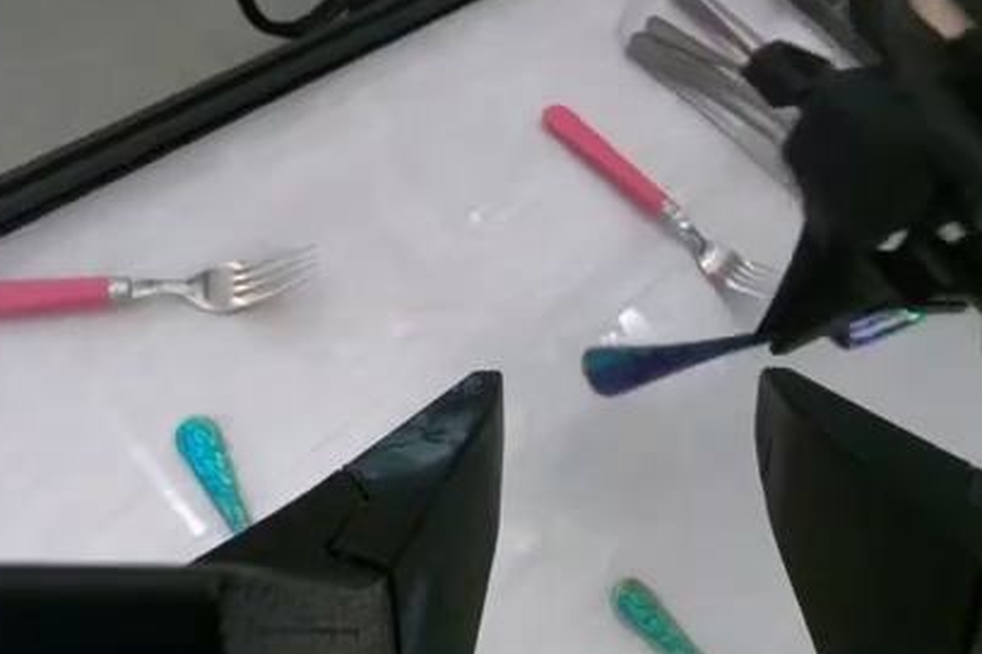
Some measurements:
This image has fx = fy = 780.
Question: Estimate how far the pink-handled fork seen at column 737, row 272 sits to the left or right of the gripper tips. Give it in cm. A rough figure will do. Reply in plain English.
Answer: The sideways correction needed to align the end effector with the pink-handled fork seen at column 737, row 272 is 11 centimetres right.

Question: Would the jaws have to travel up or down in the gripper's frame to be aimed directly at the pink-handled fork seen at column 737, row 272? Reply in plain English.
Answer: In the gripper frame, the vertical direction toward the pink-handled fork seen at column 737, row 272 is down.

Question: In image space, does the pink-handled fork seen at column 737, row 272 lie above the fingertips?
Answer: Yes.

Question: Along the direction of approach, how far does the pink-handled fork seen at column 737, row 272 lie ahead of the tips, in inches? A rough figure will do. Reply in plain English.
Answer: Measured along the approach axis, the fingertips are short of the pink-handled fork seen at column 737, row 272 by 14 inches.

